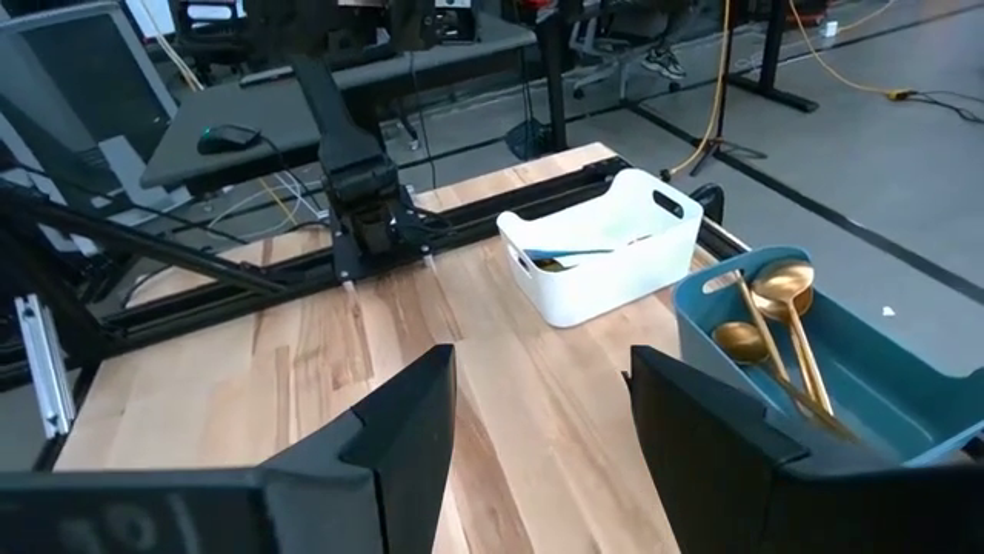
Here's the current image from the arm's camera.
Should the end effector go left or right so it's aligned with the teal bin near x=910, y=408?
Right.
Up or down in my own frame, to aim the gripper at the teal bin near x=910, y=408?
Down.
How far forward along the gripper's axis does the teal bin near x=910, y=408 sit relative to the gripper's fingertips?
0.225 m.
